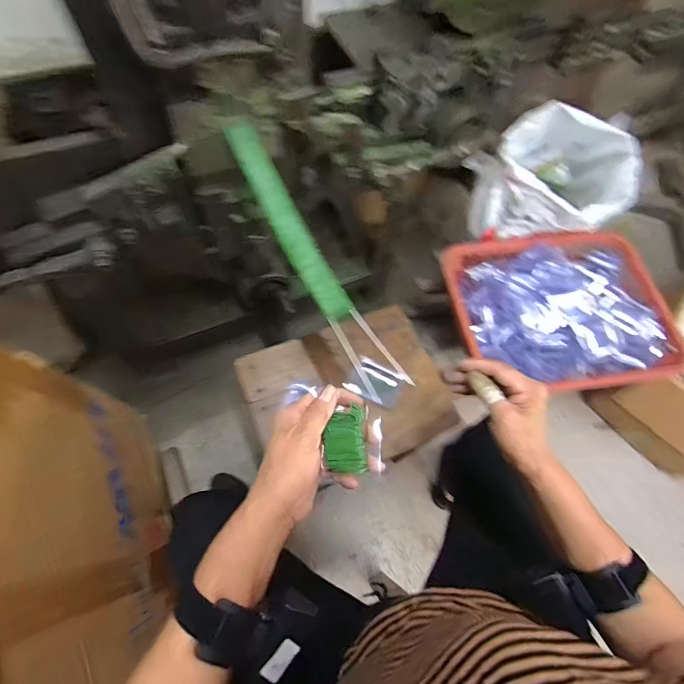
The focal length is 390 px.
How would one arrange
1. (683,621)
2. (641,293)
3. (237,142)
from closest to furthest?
(683,621)
(237,142)
(641,293)

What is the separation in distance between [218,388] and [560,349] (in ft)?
2.82

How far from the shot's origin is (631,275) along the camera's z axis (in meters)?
0.93

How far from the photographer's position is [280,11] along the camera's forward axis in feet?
1.44

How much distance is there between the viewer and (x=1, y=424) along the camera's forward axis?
1.327ft

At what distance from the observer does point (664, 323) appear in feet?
2.85

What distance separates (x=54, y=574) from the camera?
40.3 cm

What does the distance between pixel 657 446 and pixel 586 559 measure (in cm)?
90.8

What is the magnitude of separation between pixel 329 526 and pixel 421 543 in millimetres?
248

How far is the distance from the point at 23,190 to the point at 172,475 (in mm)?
683

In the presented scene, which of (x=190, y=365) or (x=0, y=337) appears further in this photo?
(x=190, y=365)

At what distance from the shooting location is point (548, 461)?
0.38m

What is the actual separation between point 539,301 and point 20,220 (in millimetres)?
1022

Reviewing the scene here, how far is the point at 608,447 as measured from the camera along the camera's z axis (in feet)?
3.87

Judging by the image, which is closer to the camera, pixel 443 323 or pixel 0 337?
pixel 0 337

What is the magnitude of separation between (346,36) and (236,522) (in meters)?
0.91

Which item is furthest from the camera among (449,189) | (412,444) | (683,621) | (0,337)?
(449,189)

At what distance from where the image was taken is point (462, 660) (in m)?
0.26

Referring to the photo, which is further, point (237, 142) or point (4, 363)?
point (237, 142)

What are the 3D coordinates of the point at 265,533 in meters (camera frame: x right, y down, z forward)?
(-0.057, 0.145, 0.290)

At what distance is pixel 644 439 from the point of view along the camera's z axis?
3.452 feet

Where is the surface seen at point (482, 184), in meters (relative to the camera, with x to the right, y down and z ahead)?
(0.346, -0.383, 0.946)

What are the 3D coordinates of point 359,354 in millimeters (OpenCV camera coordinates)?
(30, 23, 662)
